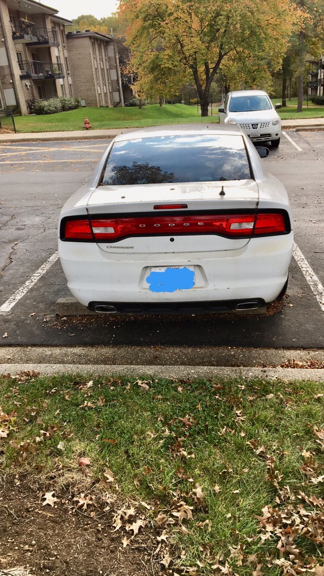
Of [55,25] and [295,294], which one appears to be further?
[55,25]

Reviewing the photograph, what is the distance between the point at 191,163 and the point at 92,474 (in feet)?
8.65

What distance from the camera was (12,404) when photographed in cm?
314

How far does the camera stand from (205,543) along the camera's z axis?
2094mm

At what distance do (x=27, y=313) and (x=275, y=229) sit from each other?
104 inches

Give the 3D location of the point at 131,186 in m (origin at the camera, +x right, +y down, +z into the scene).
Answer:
(-0.25, -0.82, 3.65)

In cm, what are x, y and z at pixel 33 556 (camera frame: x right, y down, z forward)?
(-59, 125, 210)

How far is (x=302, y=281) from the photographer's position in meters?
4.91

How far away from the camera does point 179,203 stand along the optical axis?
317cm

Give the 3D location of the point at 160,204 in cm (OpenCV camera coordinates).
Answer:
(-1, -58, 317)

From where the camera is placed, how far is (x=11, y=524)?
7.45 feet

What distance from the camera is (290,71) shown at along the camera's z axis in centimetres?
5091

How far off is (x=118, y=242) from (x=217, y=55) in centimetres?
3135

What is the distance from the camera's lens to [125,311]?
11.8 feet

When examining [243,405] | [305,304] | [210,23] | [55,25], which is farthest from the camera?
[55,25]

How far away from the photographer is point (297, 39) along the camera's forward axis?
137ft

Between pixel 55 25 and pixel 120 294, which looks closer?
pixel 120 294

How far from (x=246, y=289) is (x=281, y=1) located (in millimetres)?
32818

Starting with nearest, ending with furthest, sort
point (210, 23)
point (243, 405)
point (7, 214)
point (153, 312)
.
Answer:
point (243, 405)
point (153, 312)
point (7, 214)
point (210, 23)

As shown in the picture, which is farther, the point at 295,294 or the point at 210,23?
the point at 210,23

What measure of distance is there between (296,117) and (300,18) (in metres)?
16.5

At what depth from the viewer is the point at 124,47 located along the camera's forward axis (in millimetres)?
63188

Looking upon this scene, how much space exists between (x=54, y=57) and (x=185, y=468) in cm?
5104
